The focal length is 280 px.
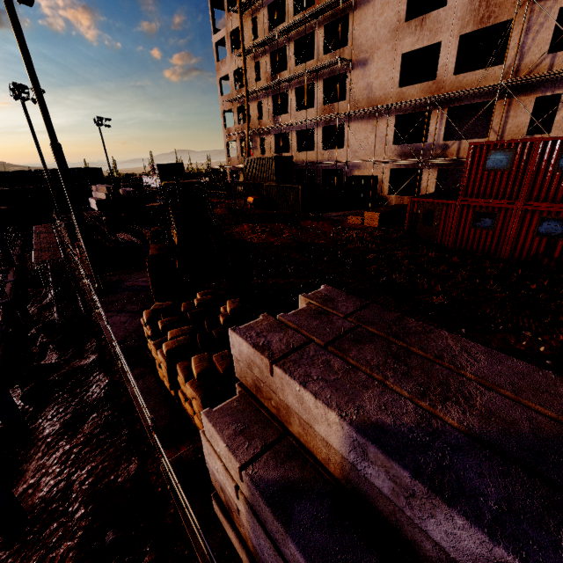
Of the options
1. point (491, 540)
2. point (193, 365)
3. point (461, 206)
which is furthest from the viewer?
point (461, 206)

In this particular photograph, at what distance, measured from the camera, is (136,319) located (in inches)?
384

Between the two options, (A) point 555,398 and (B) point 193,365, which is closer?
(A) point 555,398

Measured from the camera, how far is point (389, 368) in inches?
106

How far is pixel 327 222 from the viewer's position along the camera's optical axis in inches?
898

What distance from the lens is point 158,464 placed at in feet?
16.5

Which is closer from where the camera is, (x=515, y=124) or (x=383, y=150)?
(x=515, y=124)

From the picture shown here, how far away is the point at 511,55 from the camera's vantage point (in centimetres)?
1670

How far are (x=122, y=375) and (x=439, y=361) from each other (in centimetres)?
731

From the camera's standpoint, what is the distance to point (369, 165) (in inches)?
1015

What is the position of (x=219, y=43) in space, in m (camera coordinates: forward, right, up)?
(38.94, -8.58, 32.91)

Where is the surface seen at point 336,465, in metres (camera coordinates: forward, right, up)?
(2.46, 0.48, -1.61)

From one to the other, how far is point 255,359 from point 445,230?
49.7 feet

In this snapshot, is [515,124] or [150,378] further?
[515,124]

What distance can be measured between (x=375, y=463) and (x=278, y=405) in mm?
1222

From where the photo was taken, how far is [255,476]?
2566 mm

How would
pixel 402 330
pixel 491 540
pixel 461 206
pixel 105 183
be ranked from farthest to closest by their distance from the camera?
pixel 105 183, pixel 461 206, pixel 402 330, pixel 491 540

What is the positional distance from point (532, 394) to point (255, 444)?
2.50m

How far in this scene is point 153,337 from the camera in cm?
681

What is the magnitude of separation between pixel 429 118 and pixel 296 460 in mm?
32711

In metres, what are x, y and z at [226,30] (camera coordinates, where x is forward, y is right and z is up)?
(35.59, -6.95, 31.76)

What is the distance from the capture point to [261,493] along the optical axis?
95.6 inches

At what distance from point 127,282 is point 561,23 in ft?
102
